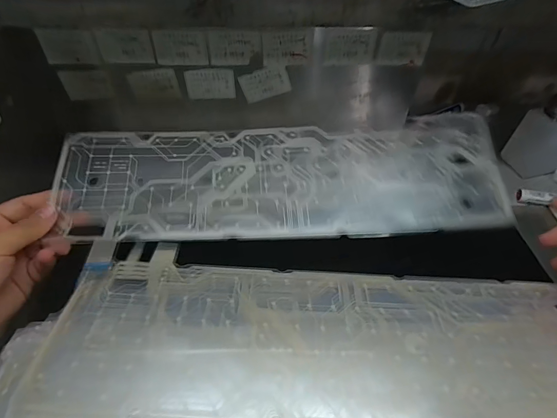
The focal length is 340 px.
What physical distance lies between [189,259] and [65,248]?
4.03 inches

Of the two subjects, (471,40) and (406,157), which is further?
(471,40)

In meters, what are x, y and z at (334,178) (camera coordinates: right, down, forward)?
(0.056, -0.030, 0.342)

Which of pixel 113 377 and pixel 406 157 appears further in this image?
pixel 406 157

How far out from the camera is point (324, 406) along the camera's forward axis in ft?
0.721

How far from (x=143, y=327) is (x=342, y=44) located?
0.364 m

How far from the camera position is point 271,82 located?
1.416 ft

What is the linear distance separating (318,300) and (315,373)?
5.8cm

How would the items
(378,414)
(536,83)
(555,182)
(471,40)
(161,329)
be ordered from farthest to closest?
(536,83)
(471,40)
(555,182)
(161,329)
(378,414)

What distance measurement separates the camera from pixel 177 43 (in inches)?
15.62

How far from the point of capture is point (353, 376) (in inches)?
9.21

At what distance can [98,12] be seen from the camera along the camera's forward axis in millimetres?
249

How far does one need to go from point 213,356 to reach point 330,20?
258mm

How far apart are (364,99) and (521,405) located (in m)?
0.358

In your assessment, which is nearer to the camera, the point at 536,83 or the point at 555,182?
the point at 555,182

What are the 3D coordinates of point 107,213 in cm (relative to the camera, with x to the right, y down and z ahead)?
(-15.8, 0.4, 31.7)

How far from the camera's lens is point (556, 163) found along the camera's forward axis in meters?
0.468

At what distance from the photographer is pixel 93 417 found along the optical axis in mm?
215

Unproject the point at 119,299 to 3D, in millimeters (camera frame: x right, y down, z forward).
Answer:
(-128, 73, 277)

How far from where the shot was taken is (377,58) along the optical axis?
0.417 m

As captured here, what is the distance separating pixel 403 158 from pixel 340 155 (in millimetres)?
63

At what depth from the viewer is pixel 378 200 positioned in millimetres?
330

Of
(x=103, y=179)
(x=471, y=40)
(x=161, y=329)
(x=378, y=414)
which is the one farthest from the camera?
(x=471, y=40)
